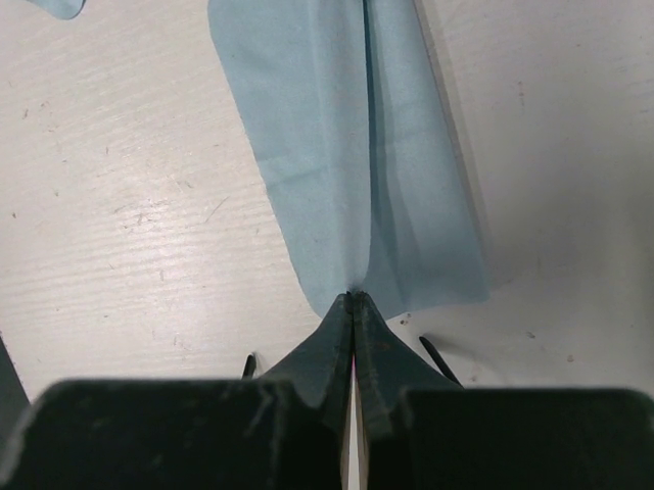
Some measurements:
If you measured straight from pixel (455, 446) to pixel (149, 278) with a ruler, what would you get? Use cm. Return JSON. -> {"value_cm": 19.6}
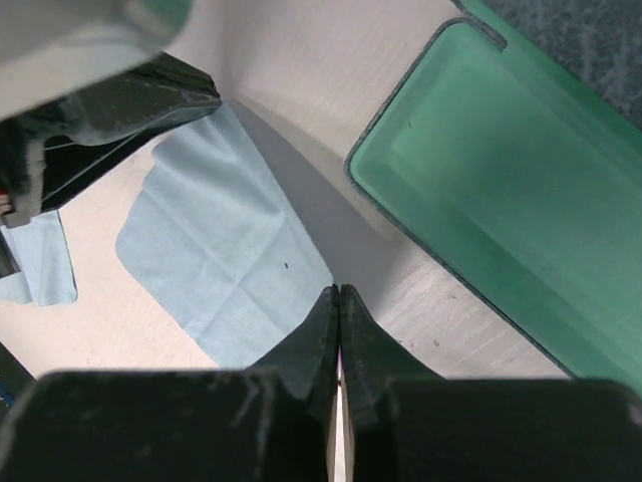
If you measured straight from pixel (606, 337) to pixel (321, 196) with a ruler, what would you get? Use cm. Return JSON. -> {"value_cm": 12.3}
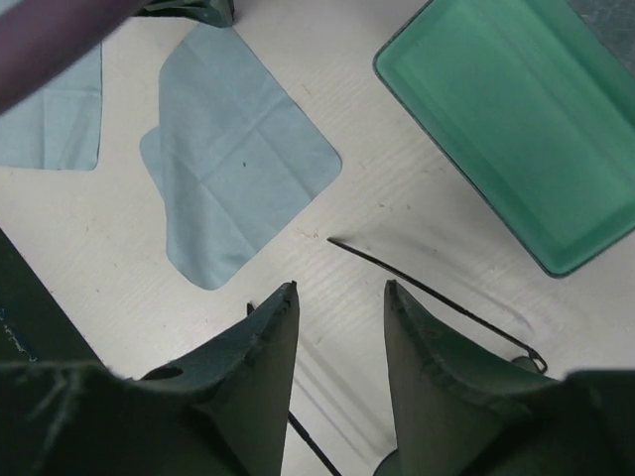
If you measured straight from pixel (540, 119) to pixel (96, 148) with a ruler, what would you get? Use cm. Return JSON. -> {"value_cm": 30.0}
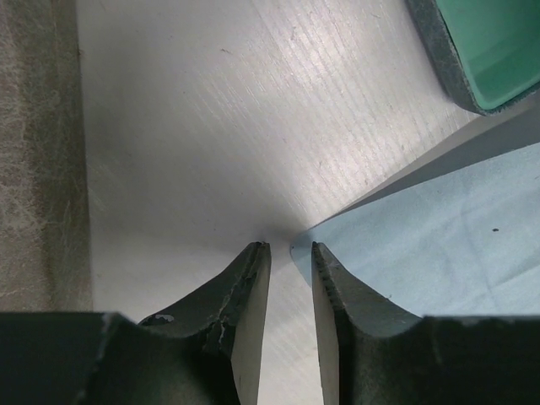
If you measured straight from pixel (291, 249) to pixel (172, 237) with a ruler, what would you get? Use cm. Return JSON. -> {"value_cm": 4.9}
